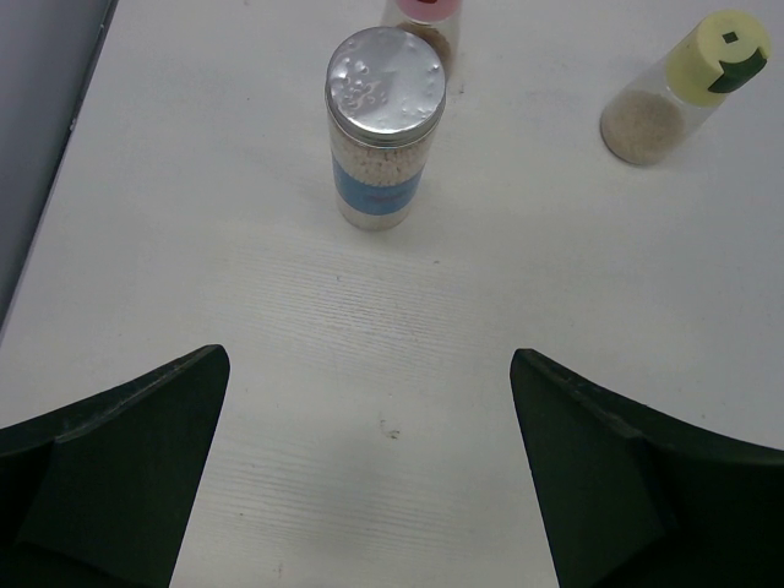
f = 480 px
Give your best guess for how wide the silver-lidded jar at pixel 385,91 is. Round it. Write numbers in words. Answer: Five centimetres.
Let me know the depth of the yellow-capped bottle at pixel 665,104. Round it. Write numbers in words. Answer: Thirty-two centimetres.
